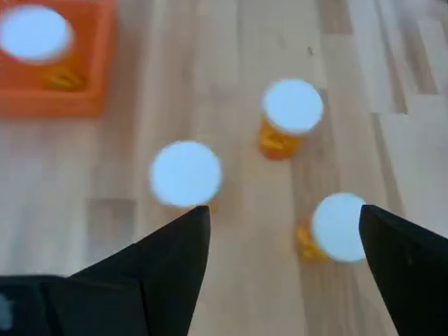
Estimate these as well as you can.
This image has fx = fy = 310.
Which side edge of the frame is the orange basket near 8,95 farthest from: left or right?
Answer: right
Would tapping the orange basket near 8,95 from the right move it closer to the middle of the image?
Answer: no
